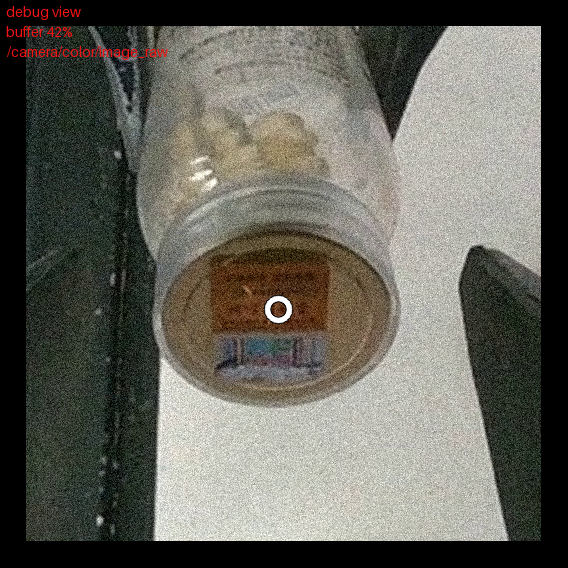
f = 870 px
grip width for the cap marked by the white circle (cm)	3.9
